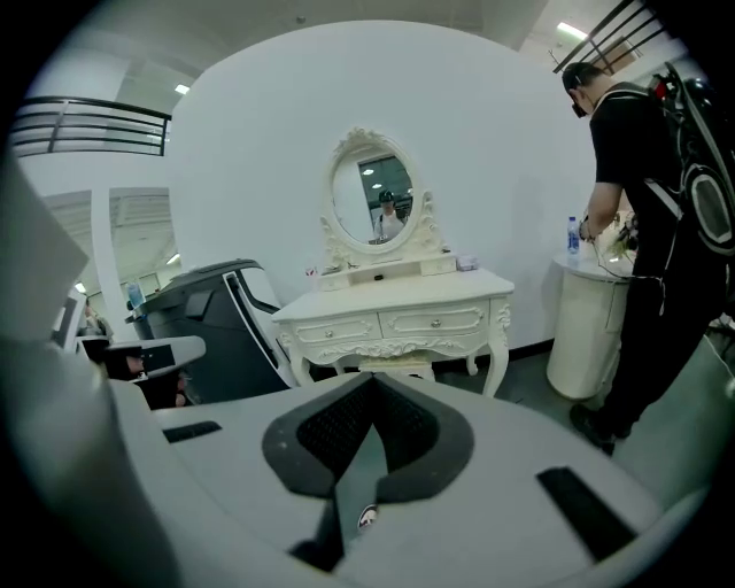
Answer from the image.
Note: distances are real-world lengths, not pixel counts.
| measured distance point (527, 347) to point (511, 300) | 46 cm |
| depth of the white worktop at (396, 298) | 63 cm |
| point (323, 277) range from camera | 91 cm |
| point (307, 151) distance from viewpoint | 80 cm |
| distance camera to point (511, 383) | 85 cm |
| nearest pick (point (422, 149), point (511, 300)) | point (422, 149) |
